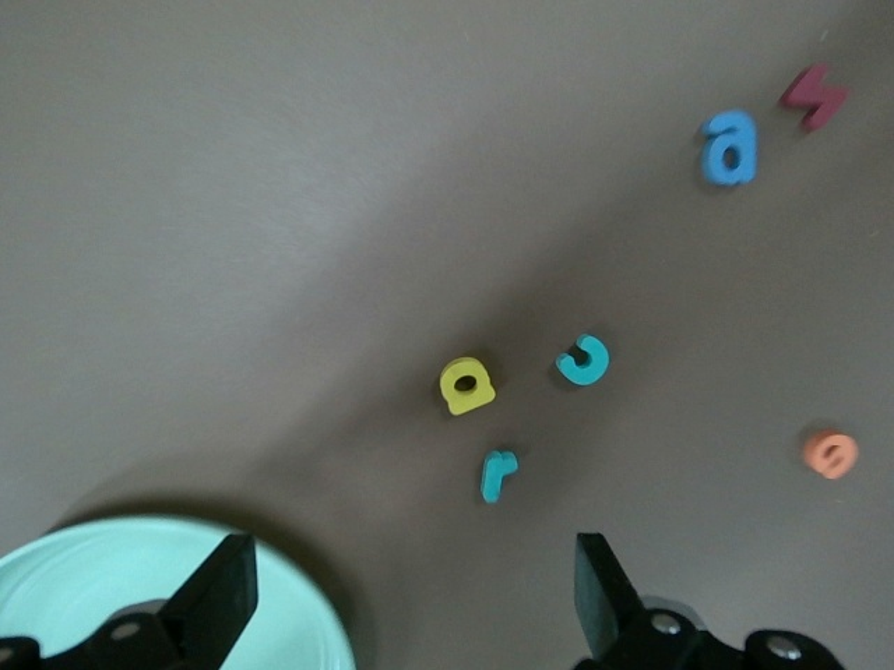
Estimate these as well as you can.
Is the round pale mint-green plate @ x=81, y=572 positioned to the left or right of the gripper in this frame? Left.
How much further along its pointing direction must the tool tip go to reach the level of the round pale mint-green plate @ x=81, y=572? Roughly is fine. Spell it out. Nine centimetres.
